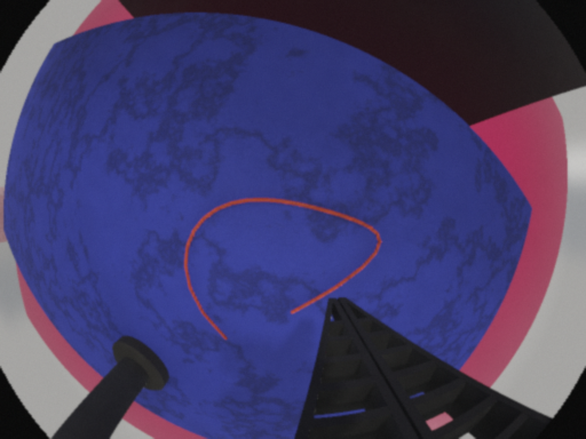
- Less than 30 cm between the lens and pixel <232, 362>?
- yes
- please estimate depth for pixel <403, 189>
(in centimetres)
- 16.4 cm
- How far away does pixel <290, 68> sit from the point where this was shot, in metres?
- 0.153 m
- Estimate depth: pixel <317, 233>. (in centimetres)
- 16.6 cm
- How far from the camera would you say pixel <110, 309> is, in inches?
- 6.7 in
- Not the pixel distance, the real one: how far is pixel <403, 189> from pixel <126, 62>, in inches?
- 14.4 in
